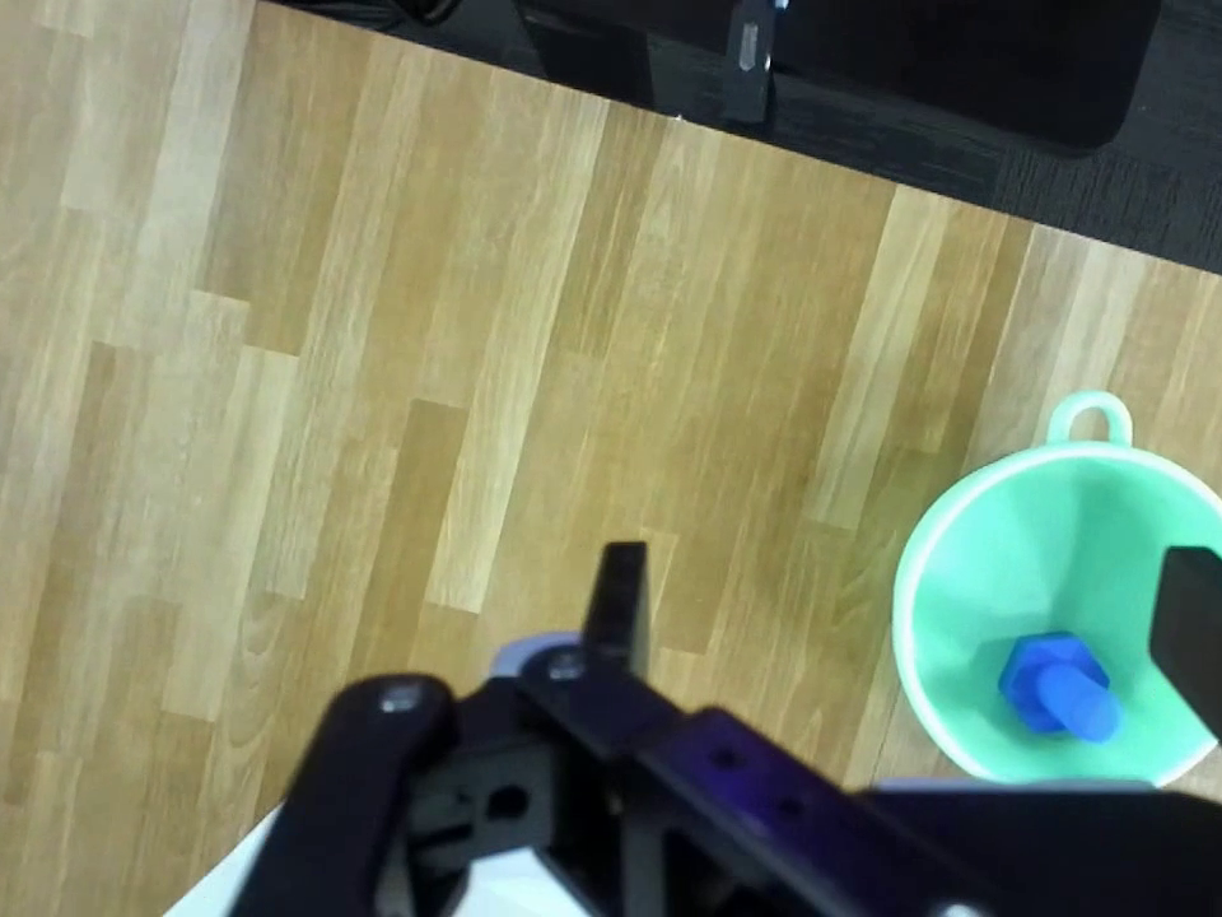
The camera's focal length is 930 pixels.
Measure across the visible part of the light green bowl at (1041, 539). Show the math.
True span ≈ 15.7 cm
Edges: (946, 753), (1209, 489)
Span in the image = √((1209 − 946)² + (753 − 489)²) = 373 px
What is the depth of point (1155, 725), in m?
0.425
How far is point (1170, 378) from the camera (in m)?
0.442
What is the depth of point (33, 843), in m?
0.452
